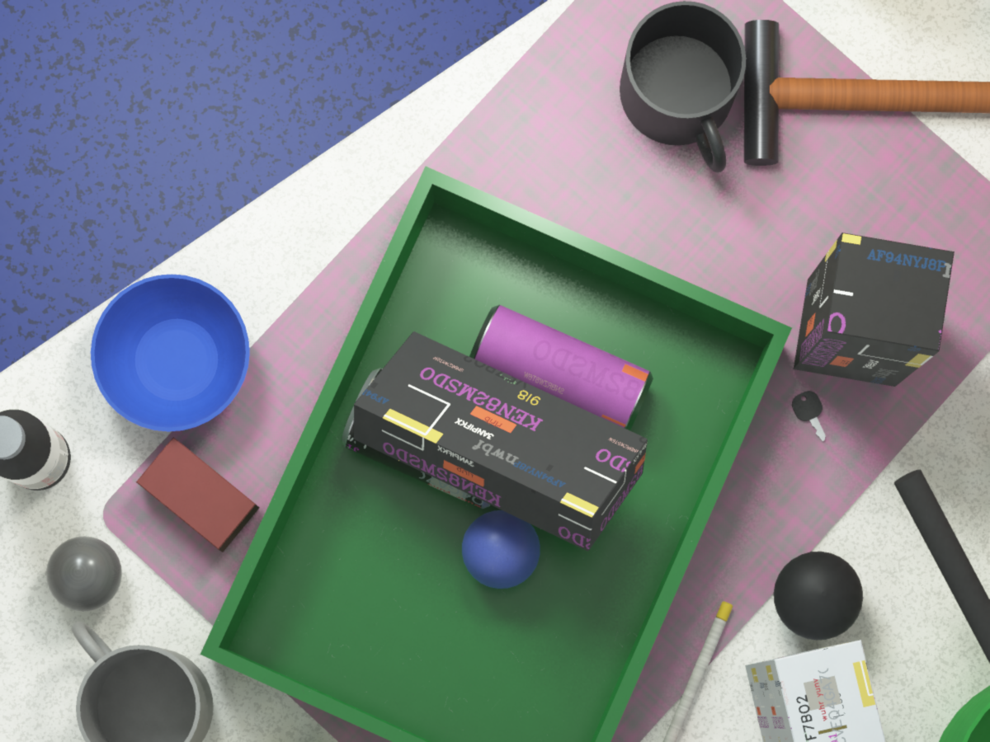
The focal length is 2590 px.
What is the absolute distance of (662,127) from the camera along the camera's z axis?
1972mm

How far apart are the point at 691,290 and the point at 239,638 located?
432 mm

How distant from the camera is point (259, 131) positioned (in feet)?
9.10

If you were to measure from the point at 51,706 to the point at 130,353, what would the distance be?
276 mm

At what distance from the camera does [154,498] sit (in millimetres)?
1985

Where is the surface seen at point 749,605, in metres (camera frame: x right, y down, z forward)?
(0.194, 0.179, 1.976)

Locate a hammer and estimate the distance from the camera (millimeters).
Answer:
(832,94), 2002 millimeters

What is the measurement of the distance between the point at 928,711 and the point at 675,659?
19.6cm

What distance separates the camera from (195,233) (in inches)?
108.67

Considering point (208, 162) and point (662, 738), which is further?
point (208, 162)

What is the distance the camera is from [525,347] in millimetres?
1945

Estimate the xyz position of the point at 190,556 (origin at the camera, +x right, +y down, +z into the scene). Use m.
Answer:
(-0.232, 0.142, 1.979)

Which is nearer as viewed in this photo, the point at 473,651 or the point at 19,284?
the point at 473,651

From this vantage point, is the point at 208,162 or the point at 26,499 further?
the point at 208,162

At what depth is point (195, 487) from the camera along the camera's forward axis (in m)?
1.95

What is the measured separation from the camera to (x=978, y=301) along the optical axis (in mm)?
2007

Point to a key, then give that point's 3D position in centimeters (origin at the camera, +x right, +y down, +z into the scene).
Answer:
(809, 410), at (24.2, 3.1, 199.2)

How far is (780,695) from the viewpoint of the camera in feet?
5.85

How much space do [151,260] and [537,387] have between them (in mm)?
907
